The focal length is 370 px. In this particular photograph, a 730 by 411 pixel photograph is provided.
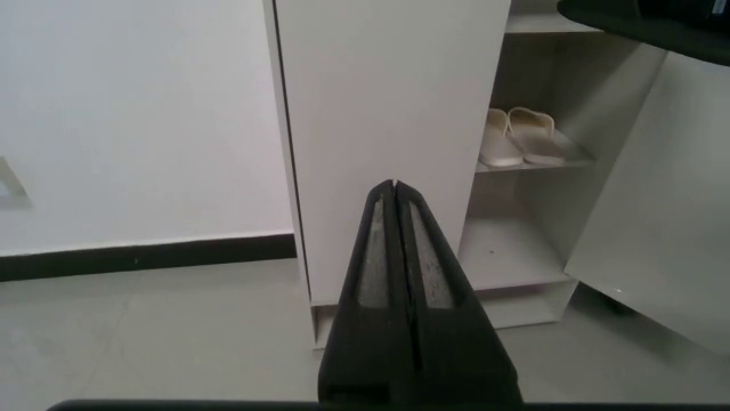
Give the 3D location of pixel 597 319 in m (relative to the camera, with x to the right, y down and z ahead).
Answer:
(0.486, 0.229, 0.780)

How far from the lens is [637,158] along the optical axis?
516 millimetres

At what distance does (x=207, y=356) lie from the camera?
69.8cm

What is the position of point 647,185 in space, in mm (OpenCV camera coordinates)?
(394, -34, 521)

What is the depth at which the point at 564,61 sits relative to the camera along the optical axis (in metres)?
0.665

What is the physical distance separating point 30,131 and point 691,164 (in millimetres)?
1011

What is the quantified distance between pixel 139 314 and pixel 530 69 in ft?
3.003

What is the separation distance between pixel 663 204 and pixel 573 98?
23.1 cm

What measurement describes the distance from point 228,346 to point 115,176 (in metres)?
0.389

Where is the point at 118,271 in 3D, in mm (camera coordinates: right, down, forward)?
(-549, 136, 826)

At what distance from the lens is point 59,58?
0.584 meters

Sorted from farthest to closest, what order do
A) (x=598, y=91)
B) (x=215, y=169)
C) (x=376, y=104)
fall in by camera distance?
1. (x=215, y=169)
2. (x=598, y=91)
3. (x=376, y=104)

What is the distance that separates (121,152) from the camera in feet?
2.244

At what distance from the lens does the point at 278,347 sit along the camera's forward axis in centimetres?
71.3

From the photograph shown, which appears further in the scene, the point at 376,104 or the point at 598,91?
the point at 598,91

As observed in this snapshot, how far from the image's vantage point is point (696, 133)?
0.459 meters

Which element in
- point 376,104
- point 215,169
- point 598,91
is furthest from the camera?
point 215,169

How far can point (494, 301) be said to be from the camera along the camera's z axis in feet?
2.551

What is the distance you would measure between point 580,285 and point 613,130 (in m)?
0.437

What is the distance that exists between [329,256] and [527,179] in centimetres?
50.3

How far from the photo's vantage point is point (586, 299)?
81.3 centimetres

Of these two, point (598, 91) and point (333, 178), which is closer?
point (333, 178)

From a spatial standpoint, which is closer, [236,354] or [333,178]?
[333,178]
